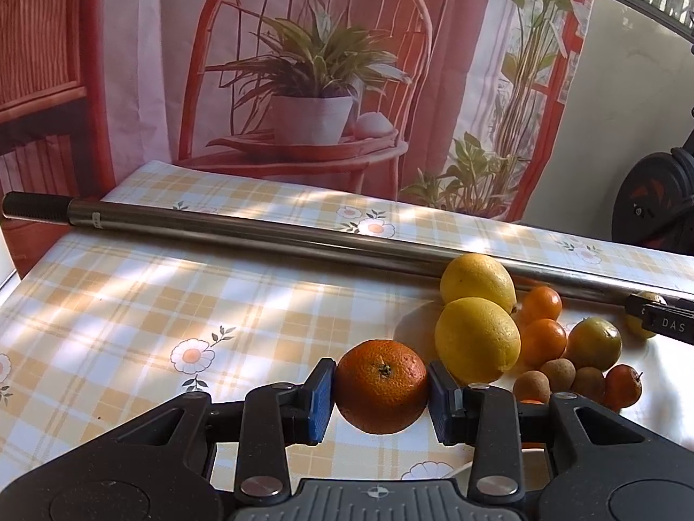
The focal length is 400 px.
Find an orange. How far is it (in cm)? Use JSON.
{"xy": [382, 385], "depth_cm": 13.0}
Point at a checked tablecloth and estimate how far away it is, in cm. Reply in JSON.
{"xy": [119, 297], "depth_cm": 27.6}
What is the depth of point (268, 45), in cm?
49.3
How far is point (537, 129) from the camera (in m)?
0.909
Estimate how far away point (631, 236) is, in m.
1.220
